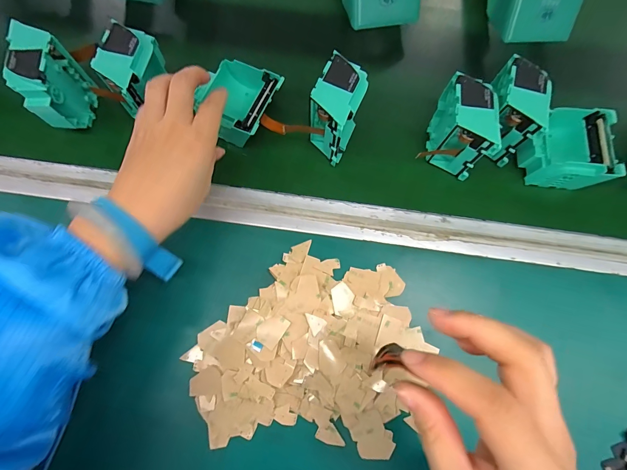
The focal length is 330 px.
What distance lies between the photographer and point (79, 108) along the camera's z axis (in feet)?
1.103

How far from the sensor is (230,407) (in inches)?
11.15

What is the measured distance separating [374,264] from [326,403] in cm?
13.2

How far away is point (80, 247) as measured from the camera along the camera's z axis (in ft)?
0.718

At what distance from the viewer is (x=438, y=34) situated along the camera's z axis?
0.407 meters

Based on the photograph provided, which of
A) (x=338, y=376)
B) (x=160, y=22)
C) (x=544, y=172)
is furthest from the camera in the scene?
(x=160, y=22)

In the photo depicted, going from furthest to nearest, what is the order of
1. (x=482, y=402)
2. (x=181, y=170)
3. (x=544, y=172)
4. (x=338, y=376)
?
1. (x=544, y=172)
2. (x=338, y=376)
3. (x=181, y=170)
4. (x=482, y=402)

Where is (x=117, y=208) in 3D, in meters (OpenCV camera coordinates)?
(-0.138, -0.019, 0.231)

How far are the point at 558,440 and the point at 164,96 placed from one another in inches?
12.65

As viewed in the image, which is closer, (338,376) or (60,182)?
(338,376)

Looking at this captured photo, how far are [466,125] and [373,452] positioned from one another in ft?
0.959

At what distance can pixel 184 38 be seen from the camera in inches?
15.33

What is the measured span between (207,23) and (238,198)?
0.752 ft

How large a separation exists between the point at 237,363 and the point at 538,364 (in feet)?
0.743

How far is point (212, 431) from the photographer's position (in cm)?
28.2

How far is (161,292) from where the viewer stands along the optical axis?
316mm

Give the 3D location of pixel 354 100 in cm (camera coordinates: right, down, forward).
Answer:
(3.6, -11.9, 29.0)

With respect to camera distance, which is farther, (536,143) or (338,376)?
(536,143)

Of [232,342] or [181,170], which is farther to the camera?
[232,342]

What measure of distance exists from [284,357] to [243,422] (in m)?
0.065

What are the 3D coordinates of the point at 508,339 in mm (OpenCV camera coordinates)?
(91, 49, 153)

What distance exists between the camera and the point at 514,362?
0.492 feet

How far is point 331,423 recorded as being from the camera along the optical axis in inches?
11.19
